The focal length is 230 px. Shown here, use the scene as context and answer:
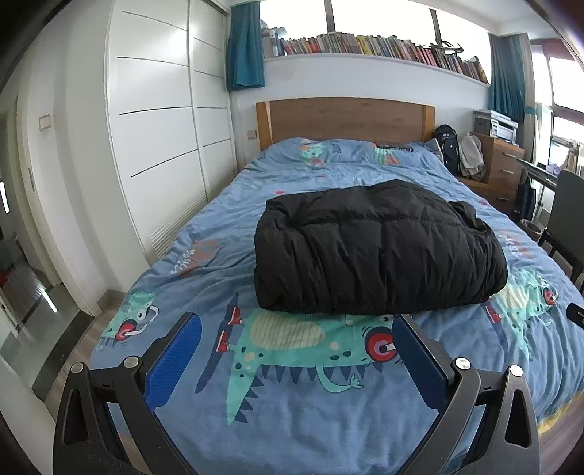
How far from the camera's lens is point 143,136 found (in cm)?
78.8

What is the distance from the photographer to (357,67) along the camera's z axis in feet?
4.550

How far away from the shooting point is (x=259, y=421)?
0.827ft

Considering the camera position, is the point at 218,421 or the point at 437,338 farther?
the point at 437,338

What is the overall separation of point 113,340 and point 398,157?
69.09 inches

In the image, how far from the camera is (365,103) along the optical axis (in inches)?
60.29

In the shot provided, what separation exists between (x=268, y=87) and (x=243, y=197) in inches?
52.60

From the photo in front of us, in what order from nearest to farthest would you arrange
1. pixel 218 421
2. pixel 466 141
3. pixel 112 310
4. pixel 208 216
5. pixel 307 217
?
pixel 218 421 → pixel 307 217 → pixel 208 216 → pixel 112 310 → pixel 466 141

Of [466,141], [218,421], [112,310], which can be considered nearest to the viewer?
[218,421]

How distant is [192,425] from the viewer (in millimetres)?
238

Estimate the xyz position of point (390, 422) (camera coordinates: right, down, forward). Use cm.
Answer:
(13.2, 24.3, 22.6)

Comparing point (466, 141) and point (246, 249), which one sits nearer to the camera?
point (246, 249)

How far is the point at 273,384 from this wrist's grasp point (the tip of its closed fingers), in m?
0.245

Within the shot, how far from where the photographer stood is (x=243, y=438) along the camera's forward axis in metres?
0.227

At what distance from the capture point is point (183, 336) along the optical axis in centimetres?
8.9

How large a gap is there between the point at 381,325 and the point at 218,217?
0.678 metres

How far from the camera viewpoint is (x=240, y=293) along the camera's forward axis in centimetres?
47.6

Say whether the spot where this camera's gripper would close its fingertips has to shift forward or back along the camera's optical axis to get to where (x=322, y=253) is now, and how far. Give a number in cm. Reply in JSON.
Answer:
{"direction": "forward", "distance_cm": 23.3}

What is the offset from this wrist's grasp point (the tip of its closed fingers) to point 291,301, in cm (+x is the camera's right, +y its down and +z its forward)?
(-0.8, 5.2, 23.9)

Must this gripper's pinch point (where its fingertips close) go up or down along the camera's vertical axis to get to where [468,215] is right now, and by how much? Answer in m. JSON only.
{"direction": "up", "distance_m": 0.119}

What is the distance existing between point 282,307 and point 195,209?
1198mm

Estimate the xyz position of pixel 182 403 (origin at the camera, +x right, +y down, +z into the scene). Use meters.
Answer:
(-0.185, 0.250, 0.268)

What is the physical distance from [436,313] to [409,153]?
1.421m

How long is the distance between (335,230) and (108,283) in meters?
1.507

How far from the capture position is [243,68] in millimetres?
1418

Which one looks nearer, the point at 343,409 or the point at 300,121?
the point at 343,409

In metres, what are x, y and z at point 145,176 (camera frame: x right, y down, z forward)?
(-0.714, -0.344, 0.853)
